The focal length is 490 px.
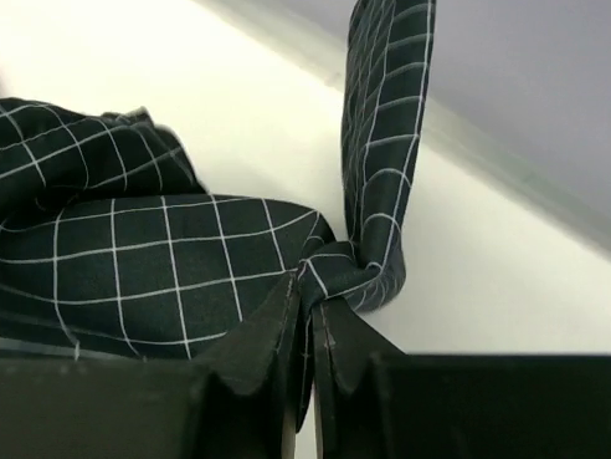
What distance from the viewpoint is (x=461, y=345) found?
0.441m

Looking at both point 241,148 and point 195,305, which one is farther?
point 241,148

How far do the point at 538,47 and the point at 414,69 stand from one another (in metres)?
0.315

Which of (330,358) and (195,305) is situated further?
(195,305)

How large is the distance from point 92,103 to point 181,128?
9.3cm

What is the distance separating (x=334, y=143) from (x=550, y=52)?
0.210m

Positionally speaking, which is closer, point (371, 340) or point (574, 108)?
point (371, 340)

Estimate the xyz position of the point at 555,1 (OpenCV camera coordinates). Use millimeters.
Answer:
(188, -170, 358)

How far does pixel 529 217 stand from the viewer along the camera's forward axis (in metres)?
0.501

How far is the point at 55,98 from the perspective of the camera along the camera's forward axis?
18.81 inches

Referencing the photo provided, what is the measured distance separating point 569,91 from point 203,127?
0.339 m

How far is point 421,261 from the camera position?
0.466 meters

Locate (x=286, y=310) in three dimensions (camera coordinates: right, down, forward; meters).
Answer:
(-0.004, 0.018, 0.107)

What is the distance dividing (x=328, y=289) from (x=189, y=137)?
0.393 m

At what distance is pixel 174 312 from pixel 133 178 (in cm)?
9.6

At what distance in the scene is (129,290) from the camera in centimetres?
31.2

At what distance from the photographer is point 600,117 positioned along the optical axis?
1.373 ft

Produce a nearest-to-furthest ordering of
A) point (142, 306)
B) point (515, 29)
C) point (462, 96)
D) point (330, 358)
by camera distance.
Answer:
point (330, 358) < point (142, 306) < point (515, 29) < point (462, 96)

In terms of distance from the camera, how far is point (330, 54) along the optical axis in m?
0.542

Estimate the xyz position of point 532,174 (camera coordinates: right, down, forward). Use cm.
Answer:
(24.3, -5.9, 52.1)

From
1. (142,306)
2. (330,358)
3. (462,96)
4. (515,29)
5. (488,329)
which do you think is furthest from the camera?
(462,96)

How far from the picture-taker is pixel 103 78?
49.3 centimetres

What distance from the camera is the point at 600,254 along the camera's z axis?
497mm
